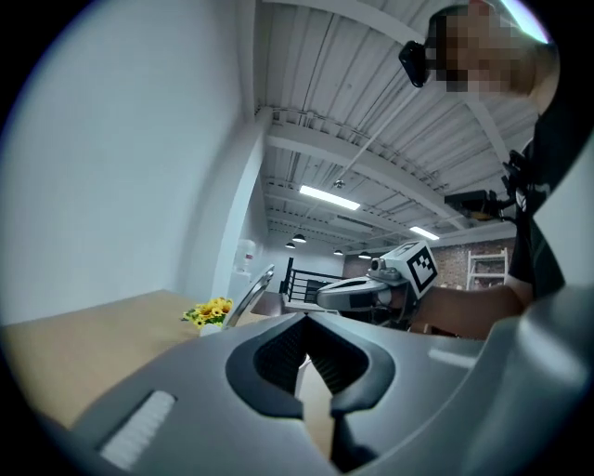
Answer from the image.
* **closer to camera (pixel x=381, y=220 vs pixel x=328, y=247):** pixel x=381, y=220
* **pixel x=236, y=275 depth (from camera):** 1.73 m
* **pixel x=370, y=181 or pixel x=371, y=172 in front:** pixel x=371, y=172
